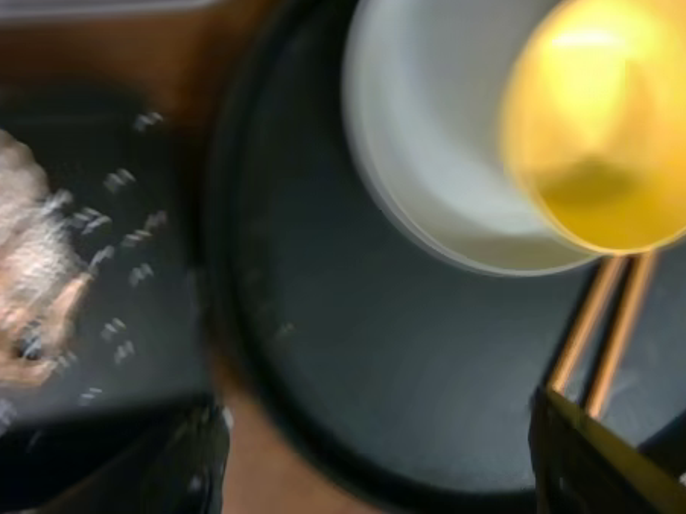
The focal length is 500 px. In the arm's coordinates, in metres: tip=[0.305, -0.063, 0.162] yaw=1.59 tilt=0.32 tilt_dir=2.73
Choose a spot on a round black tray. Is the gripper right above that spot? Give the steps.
Round black tray: pixel (397, 347)
Going straight down, the gripper lands at: (336, 253)
Offset right in the picture ≈ 0.034 m
Offset up in the picture ≈ -0.055 m
Picture right, in the arm's axes = (cos(yaw), sin(yaw)) = (cos(1.59), sin(1.59)) = (-0.019, 1.000)
Picture up, in the arm's axes = (-sin(yaw), cos(yaw)) = (-1.000, -0.019)
Move = offset right · picture right + offset up · picture up = 0.034 · (-0.019, 1.000) + (-0.055) · (-1.000, -0.019) = (0.054, 0.035) m
Goal = tip + move = (0.305, -0.063) + (0.054, 0.035) = (0.359, -0.028) m
Length of the move = √(0.054² + 0.035²) = 0.064 m
Lined up (within 0.02 m)? 0.064 ≥ 0.02, so no
